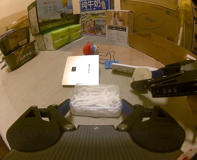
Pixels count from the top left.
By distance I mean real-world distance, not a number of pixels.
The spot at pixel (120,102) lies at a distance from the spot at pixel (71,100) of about 0.07 m.
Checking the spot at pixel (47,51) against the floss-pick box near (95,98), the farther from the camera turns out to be the spot at pixel (47,51).
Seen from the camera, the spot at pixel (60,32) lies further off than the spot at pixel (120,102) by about 0.27 m.
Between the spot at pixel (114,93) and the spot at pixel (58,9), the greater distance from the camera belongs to the spot at pixel (58,9).
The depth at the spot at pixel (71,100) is 0.14 m.
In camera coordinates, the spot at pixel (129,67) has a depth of 0.21 m.
